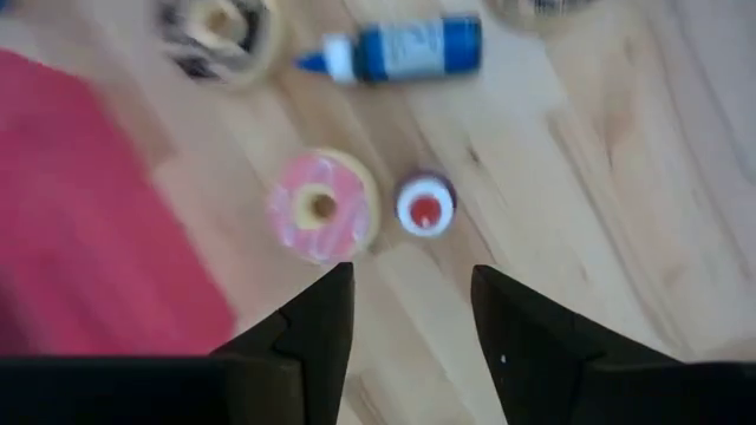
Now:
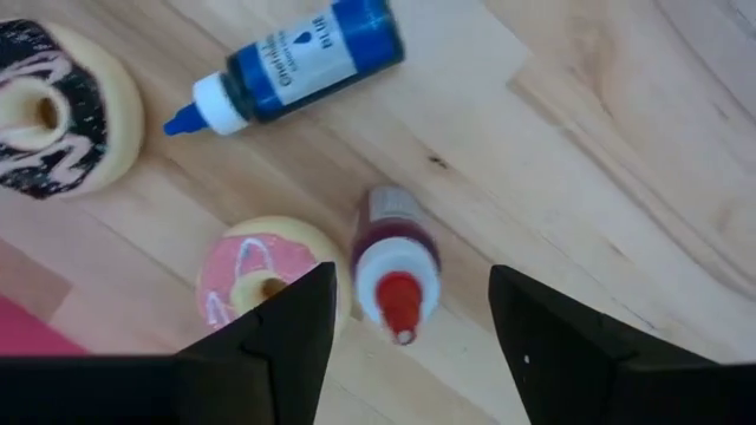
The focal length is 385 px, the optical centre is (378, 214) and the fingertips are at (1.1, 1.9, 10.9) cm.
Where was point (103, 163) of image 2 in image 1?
[247, 73]
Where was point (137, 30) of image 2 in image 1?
out of view
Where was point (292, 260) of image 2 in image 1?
[346, 185]
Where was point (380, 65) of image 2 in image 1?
[460, 73]
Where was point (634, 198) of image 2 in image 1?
[609, 235]
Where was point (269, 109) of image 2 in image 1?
[376, 76]
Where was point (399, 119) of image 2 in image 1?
[459, 116]
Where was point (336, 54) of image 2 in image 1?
[434, 55]
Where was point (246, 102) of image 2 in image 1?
[360, 65]
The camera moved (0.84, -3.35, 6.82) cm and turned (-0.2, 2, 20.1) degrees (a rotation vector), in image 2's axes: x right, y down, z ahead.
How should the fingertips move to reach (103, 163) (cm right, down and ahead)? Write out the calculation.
Same point in image 1: (247, 73)
Lens distortion: small
Corrected for the turn = (247, 73) rotated by (0.2, -2, -20.1) degrees = (190, 126)
Shift in x = 190 - 103 = 87 px
Pixels from centre = 190 - 378 = -188 px
Depth = (focal length × move right - pixels from centre × move ahead) / shift = (385 × 0.84 - (-188) × 6.82) / 87 = (323.4 - (-1282.16)) / 87 = 1605.56 / 87 = 18.5 cm
Right of the camera ≈ -13.4 cm
Down from the camera ≈ -2.5 cm
From the fingertips = (right, down, depth) - fingertips = (-13.4, -2.5, 18.5) - (1.1, 1.9, 10.9) = (-14.5, -4.4, 7.6) cm
Is that point where the fingertips would close? no
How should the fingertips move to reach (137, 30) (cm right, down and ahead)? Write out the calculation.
Same point in image 1: out of view, so can't triangulate
Depth by eye ≈ 19.1 cm
Right of the camera ≈ -12.1 cm
Down from the camera ≈ -9.3 cm
From the fingertips = (right, down, depth) - fingertips = (-12.1, -9.3, 19.1) - (1.1, 1.9, 10.9) = (-13.2, -11.2, 8.2) cm
Is that point where the fingertips would close? no
